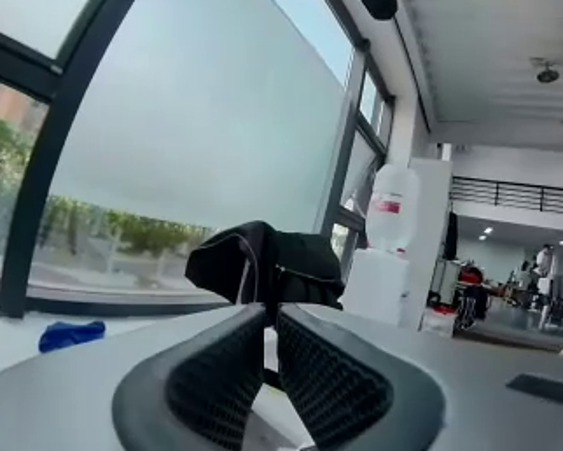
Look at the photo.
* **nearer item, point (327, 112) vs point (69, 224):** Point (69, 224).
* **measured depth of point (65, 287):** 0.72 m.
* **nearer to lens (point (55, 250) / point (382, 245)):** Point (55, 250).
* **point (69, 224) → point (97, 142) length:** 0.28 m.
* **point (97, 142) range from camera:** 0.69 m.
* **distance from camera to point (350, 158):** 2.16 m.
